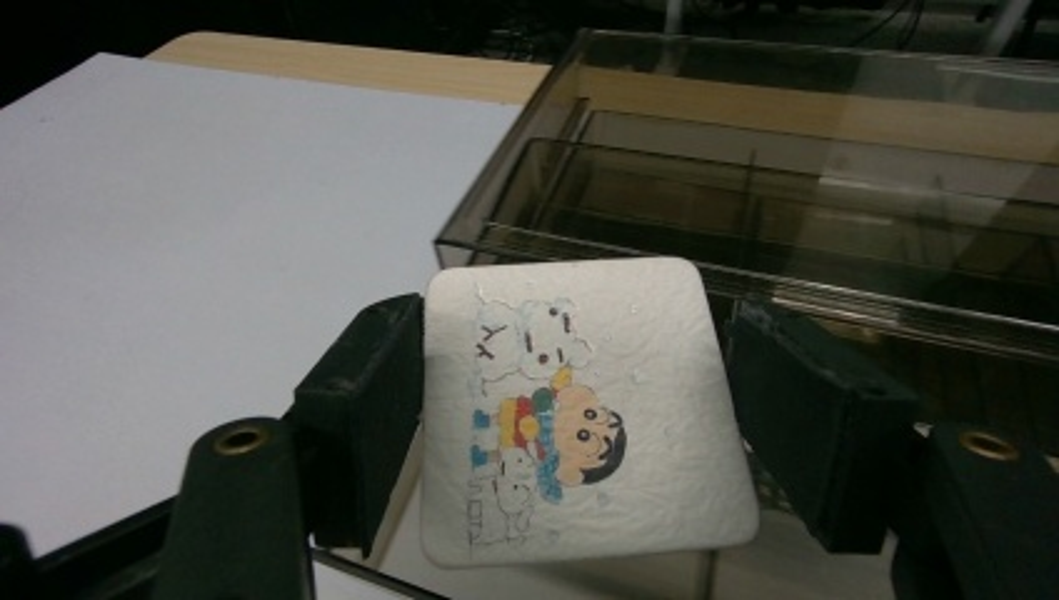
depth reading for the small square coaster near (x=585, y=456) ... 85 mm.
the small square coaster near (x=585, y=456) width across ... 50 mm.
